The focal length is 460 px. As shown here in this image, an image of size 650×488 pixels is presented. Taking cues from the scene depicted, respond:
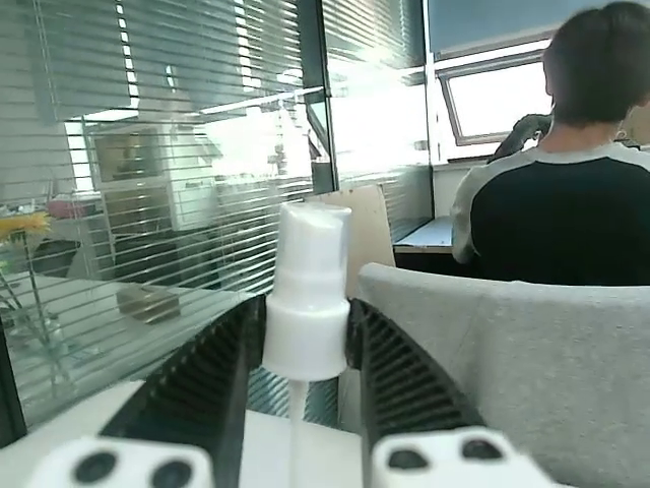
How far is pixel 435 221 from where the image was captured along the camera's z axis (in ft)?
6.71

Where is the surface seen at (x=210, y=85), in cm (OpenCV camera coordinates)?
(-26.6, -33.8, 98.1)

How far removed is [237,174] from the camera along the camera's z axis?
1.04 metres

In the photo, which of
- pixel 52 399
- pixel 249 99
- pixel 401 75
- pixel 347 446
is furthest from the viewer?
pixel 401 75

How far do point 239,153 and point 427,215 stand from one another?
3.904 feet

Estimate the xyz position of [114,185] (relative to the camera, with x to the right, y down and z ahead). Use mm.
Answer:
(-380, -101, 791)

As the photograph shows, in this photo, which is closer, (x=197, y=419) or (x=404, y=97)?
(x=197, y=419)

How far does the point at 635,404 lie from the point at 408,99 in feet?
5.42

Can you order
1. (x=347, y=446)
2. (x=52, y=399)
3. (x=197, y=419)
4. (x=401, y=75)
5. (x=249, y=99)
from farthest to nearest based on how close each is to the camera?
(x=401, y=75) → (x=249, y=99) → (x=52, y=399) → (x=347, y=446) → (x=197, y=419)

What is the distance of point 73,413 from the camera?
0.65m

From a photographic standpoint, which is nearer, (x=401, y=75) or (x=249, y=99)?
(x=249, y=99)

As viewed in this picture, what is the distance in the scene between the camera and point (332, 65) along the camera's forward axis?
4.601 feet

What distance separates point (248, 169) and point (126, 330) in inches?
17.95

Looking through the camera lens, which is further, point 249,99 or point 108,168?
point 249,99

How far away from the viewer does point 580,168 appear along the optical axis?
0.75 metres

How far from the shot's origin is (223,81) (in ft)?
3.33

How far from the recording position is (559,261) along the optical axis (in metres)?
0.77

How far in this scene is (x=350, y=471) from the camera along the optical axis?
1.641 feet

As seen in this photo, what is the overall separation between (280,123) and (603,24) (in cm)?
73.0

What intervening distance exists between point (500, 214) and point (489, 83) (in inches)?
51.78

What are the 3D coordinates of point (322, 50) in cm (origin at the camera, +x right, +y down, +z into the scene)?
(-3.8, -56.8, 134.6)

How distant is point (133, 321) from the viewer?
0.82 m

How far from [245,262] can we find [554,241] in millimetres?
644
